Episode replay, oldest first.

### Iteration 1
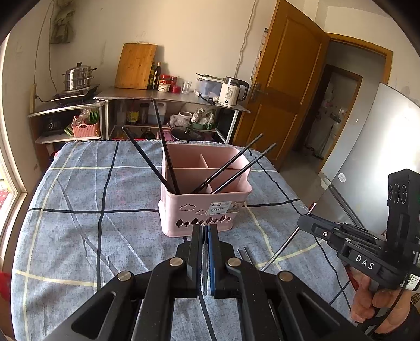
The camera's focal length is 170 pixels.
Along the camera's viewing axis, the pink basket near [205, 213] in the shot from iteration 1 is 11.0 in out.

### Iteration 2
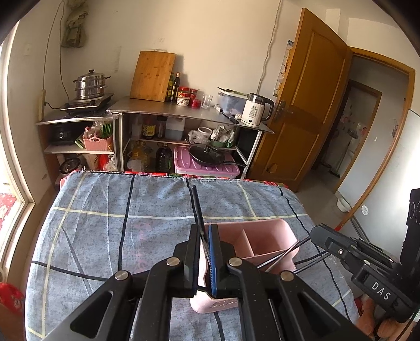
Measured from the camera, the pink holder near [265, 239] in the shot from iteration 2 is 9.9 in away.
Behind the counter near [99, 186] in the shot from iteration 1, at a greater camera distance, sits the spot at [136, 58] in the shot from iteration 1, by 30.9 in.
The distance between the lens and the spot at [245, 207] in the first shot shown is 15.6 in.
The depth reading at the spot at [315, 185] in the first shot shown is 87.2 in.
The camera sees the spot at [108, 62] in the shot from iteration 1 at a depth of 42.0 in.
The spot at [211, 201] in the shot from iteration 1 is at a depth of 10.2 in.
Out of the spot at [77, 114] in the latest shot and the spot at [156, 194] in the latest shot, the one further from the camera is the spot at [77, 114] in the latest shot.
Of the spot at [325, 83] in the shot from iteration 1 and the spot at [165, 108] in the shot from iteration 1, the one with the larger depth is the spot at [325, 83] in the shot from iteration 1.
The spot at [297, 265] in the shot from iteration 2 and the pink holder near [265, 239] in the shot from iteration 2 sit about 7.1 in from each other.
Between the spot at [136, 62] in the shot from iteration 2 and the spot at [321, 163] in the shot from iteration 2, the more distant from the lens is the spot at [321, 163] in the shot from iteration 2.
